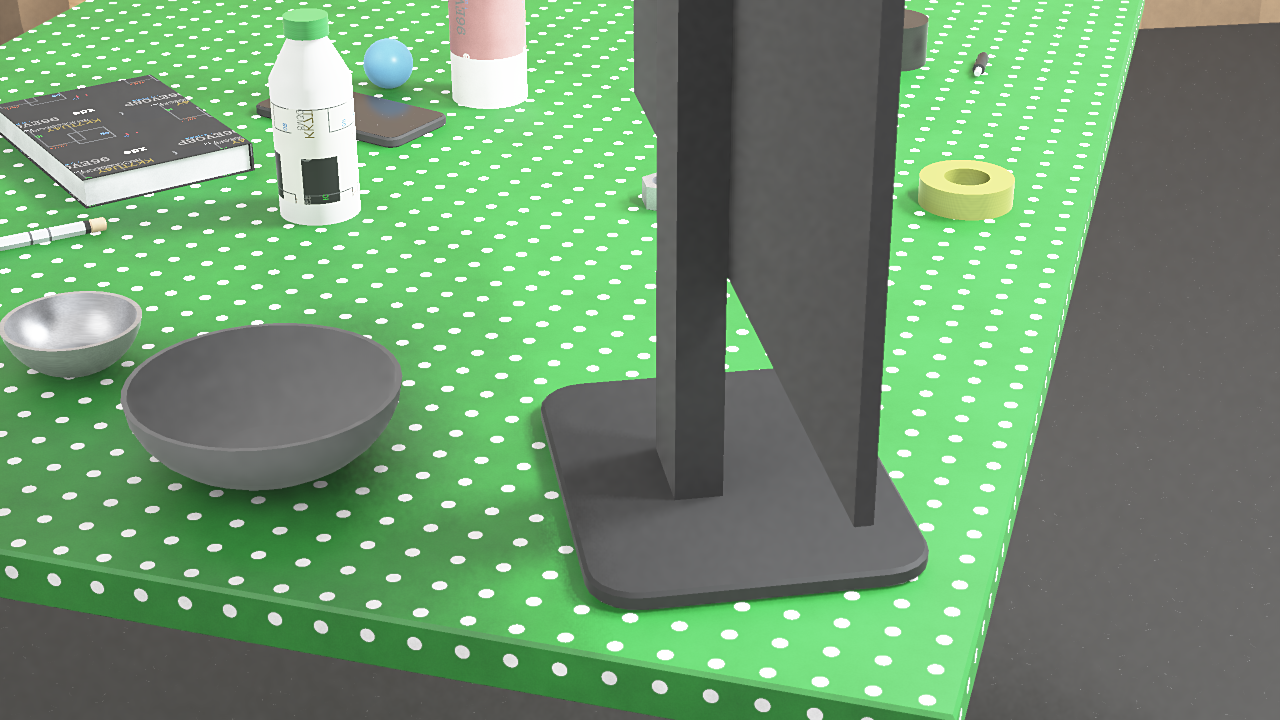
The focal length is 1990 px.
- distance from camera to the spot at <339, 120> (m): 1.33
- direct distance the book at <123, 140>–the bottle at <313, 124> (m): 0.20
- depth reading for the plug at <980, 64> (m): 1.63
- depth order the spot at <682, 463> vs the book at <123, 140> - farther: book at <123, 140>
- estimated 3D distance, the ball at <388, 63> to the plug at <980, 64> (m): 0.48
- farther from lens, the bottle at <313, 124> or the ball at <388, 63>: ball
- the spot at <926, 189> observed depth (m): 1.37
- 3D dist the spot at <339, 120> to the spot at <111, 208> (m): 0.18
